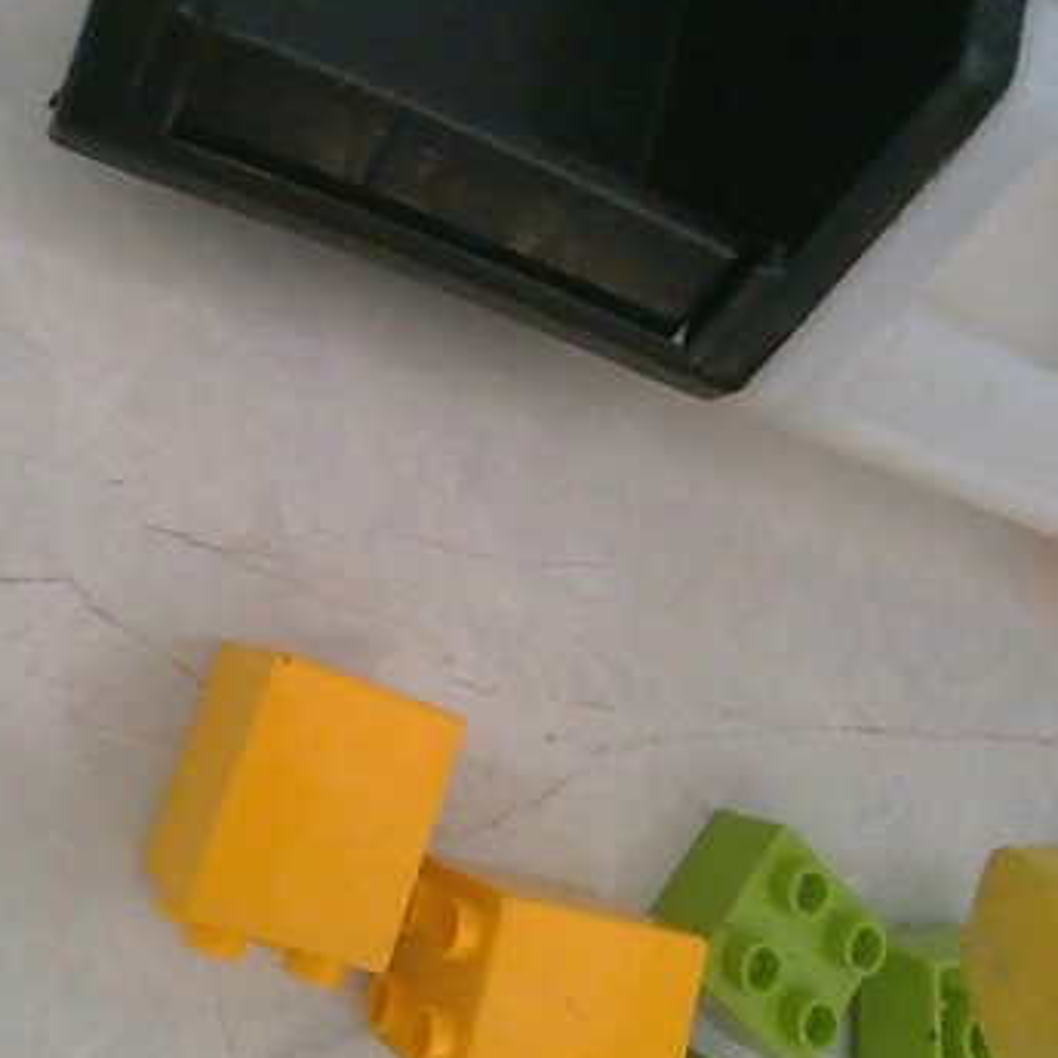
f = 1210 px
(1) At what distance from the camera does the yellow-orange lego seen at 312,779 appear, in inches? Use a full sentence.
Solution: Looking through the camera, the yellow-orange lego seen at 312,779 is about 6.8 inches away.
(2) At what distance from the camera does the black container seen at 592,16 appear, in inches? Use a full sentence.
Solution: Looking through the camera, the black container seen at 592,16 is about 9.3 inches away.
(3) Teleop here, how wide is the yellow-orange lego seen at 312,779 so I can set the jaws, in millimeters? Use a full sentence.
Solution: A grasp on the yellow-orange lego seen at 312,779 requires a jaw opening of about 41 millimeters.
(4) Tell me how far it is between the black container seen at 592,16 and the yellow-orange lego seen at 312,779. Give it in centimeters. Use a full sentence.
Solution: In the real scene, the black container seen at 592,16 and the yellow-orange lego seen at 312,779 are separated by 15.5 centimeters, point to point.
